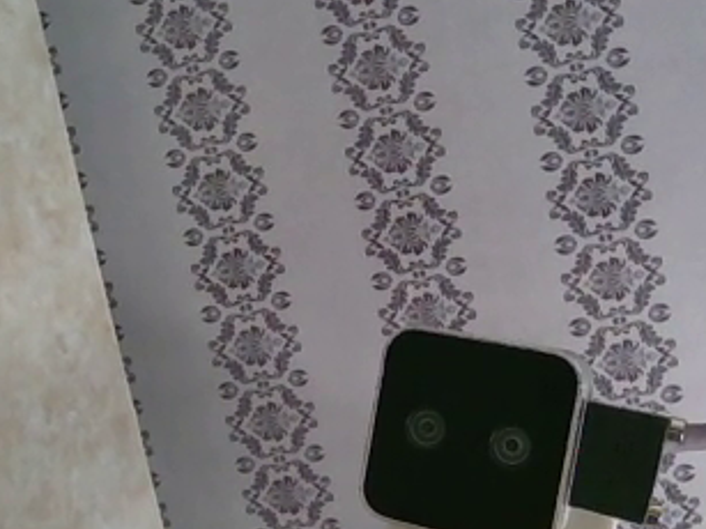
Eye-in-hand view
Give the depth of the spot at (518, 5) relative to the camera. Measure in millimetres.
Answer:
Around 642 millimetres.
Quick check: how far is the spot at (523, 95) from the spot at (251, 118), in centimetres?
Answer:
Around 19.5 centimetres.
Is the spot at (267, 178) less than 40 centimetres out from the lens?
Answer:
No.
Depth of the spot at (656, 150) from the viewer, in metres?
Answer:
Around 0.636 metres.
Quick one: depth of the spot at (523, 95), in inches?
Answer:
Around 25.4 inches.
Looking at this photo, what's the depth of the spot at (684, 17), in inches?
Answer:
Around 24.7 inches.
